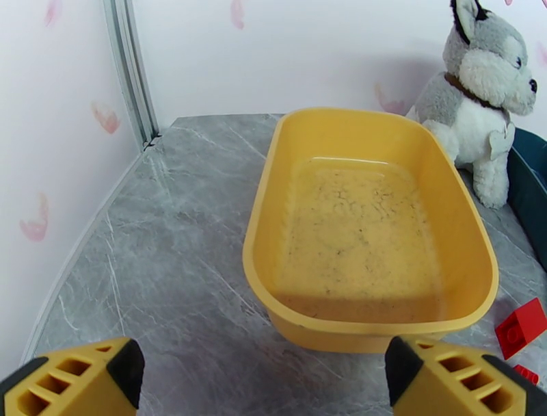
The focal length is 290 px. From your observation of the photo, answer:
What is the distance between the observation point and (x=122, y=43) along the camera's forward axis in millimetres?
344

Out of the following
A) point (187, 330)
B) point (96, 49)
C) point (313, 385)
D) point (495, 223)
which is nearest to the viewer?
point (313, 385)

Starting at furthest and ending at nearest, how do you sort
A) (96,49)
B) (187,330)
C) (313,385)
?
(96,49) > (187,330) > (313,385)

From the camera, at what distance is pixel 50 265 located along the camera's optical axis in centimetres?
27.5

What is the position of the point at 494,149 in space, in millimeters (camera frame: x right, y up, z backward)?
(235, 66, -214)

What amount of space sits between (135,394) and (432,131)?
31.3cm

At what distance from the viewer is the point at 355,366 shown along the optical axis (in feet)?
0.534

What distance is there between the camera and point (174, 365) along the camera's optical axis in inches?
6.71

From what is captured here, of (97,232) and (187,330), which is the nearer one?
(187,330)

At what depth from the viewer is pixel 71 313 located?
0.651 feet

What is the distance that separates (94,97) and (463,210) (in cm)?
46.0

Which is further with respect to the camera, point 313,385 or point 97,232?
point 97,232

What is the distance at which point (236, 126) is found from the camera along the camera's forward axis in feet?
1.364

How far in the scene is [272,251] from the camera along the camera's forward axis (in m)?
0.212

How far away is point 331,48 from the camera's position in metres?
0.355

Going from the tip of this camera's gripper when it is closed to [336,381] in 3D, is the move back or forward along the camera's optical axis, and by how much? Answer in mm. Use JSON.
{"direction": "forward", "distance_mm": 67}

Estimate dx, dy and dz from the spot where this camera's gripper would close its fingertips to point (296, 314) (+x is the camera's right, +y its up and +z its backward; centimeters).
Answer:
(1.2, 0.1, -3.9)

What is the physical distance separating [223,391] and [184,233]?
0.151 meters

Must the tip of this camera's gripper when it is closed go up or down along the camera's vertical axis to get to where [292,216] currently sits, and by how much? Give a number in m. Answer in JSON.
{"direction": "up", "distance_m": 0.046}

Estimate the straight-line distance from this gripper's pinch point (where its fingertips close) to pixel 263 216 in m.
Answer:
0.109

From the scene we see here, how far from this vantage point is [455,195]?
0.195 metres

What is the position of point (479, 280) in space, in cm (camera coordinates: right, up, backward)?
(13.9, -4.3, -14.1)

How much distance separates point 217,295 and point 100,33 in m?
0.405

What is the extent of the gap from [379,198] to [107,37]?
445 millimetres

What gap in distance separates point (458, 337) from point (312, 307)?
0.395 feet

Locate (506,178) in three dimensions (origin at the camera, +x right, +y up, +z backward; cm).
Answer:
(27.9, 4.1, -23.5)

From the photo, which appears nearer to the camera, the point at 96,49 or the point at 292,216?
the point at 292,216
